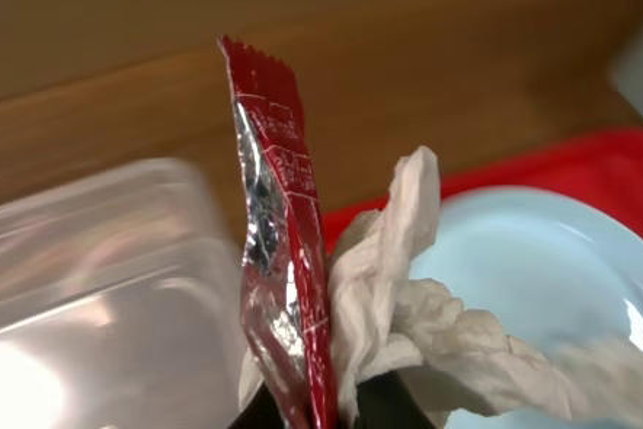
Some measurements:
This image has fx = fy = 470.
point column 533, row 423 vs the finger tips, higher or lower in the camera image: lower
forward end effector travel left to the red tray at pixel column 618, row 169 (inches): 8.3
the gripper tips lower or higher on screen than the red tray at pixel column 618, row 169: lower
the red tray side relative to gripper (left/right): right
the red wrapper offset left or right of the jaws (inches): left 0.3
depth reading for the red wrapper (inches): 2.7
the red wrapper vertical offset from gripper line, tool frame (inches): up 1.0
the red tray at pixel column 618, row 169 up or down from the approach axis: down
